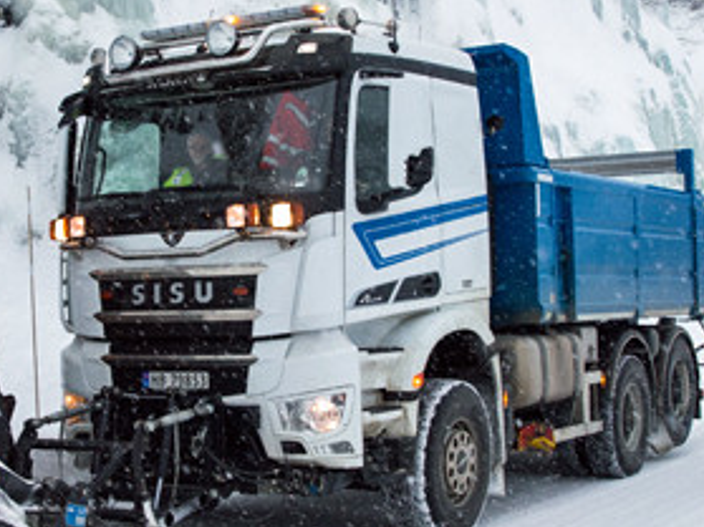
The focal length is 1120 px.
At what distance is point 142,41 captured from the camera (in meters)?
6.79

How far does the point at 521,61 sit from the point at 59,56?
6302mm

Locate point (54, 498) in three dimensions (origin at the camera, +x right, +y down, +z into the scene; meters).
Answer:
(-1.28, 1.01, 4.67)

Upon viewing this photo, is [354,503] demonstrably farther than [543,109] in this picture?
No

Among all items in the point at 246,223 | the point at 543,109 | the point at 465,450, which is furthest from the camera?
the point at 543,109

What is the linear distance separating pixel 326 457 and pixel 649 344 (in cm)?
500

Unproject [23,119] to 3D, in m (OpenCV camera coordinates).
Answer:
(-3.53, -1.55, 11.94)

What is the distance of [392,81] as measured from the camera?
6.38m

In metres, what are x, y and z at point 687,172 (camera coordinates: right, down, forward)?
(3.11, -0.83, 10.68)

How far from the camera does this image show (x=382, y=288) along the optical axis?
6189 millimetres

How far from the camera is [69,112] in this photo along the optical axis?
21.7ft

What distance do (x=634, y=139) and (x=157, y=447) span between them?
20.2m

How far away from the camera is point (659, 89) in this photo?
90.1 ft

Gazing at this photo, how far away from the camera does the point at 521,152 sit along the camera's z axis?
7.65 metres

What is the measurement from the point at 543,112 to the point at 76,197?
1690 cm

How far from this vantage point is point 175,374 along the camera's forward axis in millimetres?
5947

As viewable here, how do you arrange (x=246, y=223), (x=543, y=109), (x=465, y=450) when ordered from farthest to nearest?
(x=543, y=109)
(x=465, y=450)
(x=246, y=223)

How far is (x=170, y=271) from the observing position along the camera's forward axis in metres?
5.92

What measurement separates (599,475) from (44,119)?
22.6ft

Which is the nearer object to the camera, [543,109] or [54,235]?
[54,235]

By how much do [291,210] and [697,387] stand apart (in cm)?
631

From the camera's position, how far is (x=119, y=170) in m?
6.37

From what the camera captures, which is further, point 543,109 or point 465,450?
point 543,109
